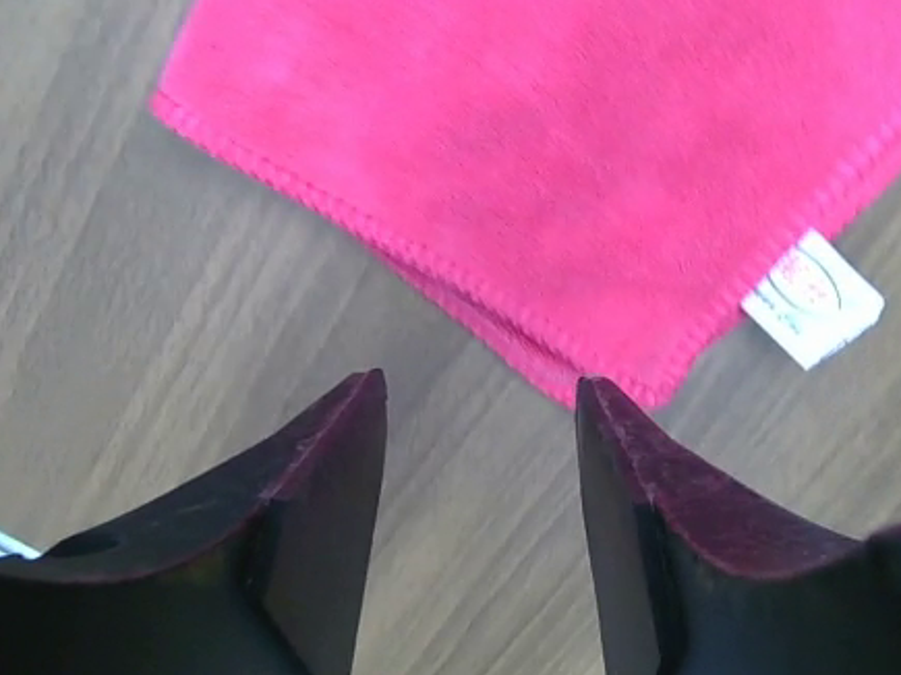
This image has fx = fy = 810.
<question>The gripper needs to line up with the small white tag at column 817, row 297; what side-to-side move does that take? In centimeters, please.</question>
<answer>The horizontal offset in the image from the tool tip to the small white tag at column 817, row 297 is 7.9 cm right.</answer>
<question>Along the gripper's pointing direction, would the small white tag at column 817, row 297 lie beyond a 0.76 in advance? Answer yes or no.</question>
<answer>yes</answer>
